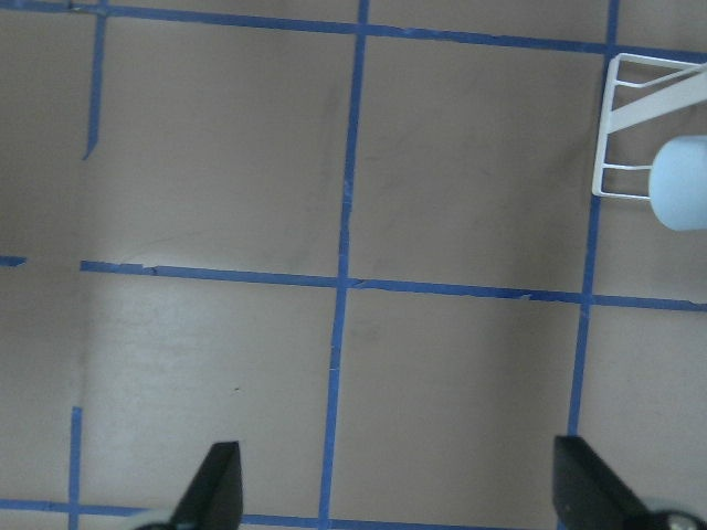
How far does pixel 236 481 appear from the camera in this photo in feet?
0.462

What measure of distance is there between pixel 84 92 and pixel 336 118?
237mm

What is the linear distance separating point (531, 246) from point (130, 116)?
400 millimetres

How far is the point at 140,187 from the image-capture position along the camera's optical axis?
19.11 inches

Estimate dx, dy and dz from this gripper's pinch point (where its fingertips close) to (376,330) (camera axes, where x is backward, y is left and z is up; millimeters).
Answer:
(-336, -8, -6)

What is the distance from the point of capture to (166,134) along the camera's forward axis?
1.585 feet

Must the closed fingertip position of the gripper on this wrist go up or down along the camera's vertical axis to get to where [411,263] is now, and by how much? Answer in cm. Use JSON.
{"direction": "up", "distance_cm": 5.9}

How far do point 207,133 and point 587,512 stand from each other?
44.9 cm

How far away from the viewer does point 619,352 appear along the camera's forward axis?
50.1cm

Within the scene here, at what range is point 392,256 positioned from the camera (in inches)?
19.41

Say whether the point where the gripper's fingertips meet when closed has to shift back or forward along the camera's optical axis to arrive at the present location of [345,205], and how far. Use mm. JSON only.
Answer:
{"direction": "forward", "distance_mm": 329}

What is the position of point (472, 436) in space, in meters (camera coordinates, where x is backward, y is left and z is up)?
(-0.504, -0.114, -0.168)

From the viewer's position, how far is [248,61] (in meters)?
0.480

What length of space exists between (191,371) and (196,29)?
32.3 cm

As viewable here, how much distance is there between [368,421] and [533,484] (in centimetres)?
17.5

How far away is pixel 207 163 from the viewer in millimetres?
485

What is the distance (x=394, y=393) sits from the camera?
0.500m

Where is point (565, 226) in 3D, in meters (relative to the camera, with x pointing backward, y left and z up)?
(-0.494, -0.201, 0.037)

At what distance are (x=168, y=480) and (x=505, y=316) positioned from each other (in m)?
0.365

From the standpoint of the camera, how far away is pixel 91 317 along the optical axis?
0.492m

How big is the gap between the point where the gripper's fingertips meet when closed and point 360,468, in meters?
0.372

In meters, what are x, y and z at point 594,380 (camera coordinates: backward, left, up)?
(-0.502, -0.234, -0.113)
